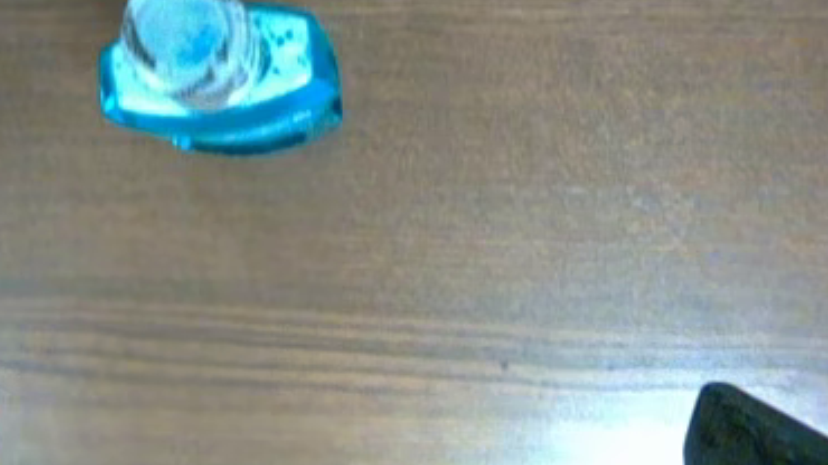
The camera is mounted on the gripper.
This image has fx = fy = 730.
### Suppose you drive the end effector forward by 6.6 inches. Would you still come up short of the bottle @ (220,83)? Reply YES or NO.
NO

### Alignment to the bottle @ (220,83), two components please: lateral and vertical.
1.3 inches left and 0.2 inches up

